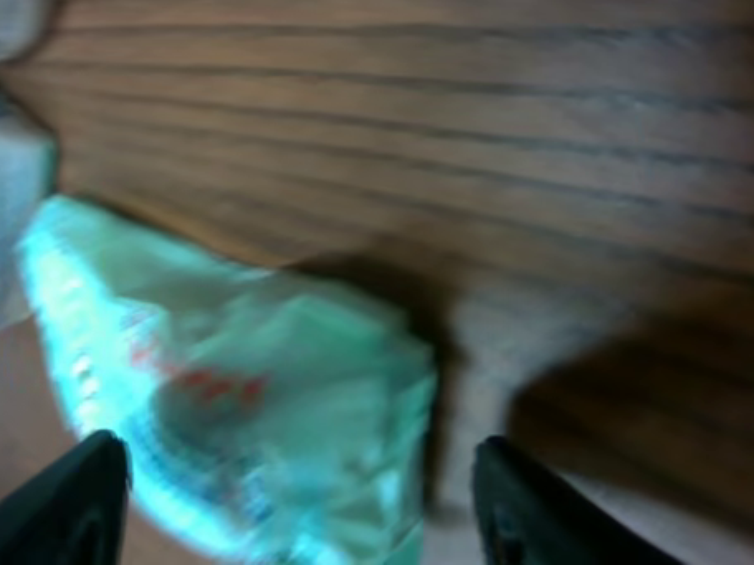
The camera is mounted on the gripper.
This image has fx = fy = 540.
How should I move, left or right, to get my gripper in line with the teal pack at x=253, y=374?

left

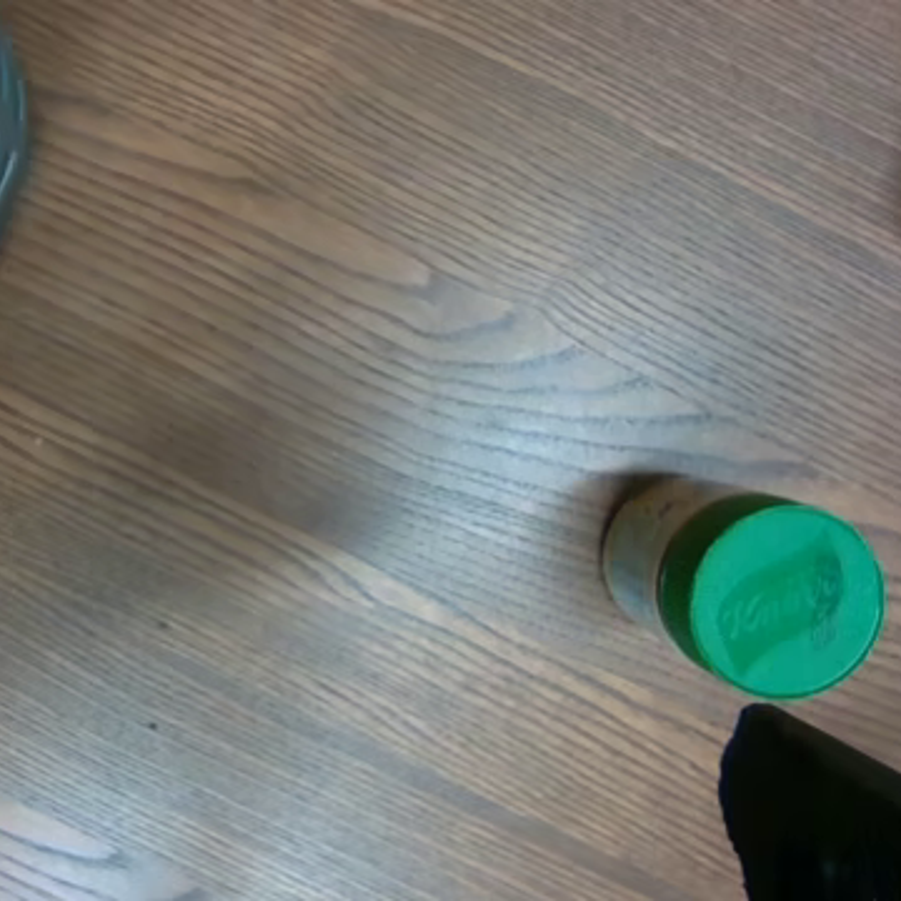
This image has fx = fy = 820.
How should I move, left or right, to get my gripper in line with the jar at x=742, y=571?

right

